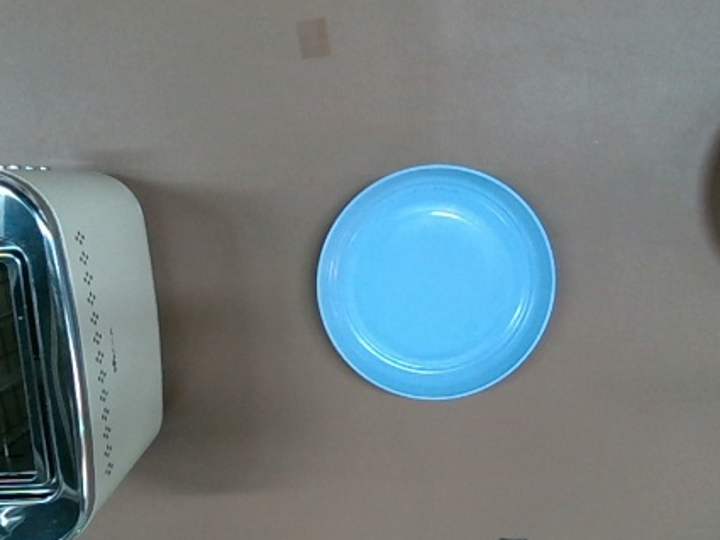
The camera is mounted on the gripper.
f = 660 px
the spot at pixel 661,122 z-depth:
559 mm
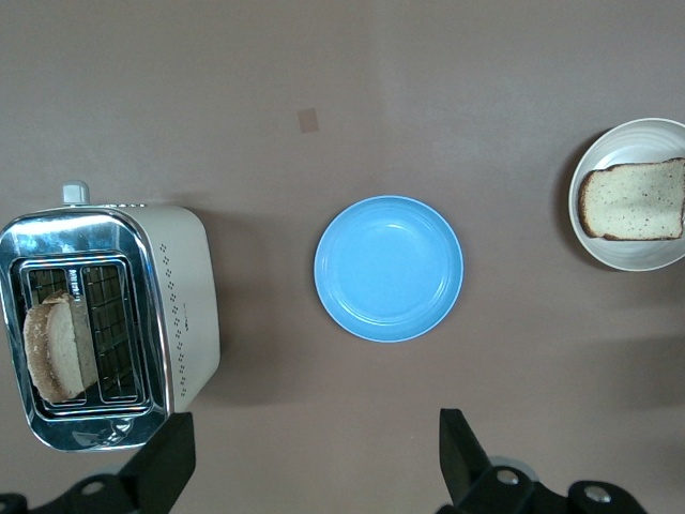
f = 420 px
the spot at pixel 126,437 z-depth:
429 mm
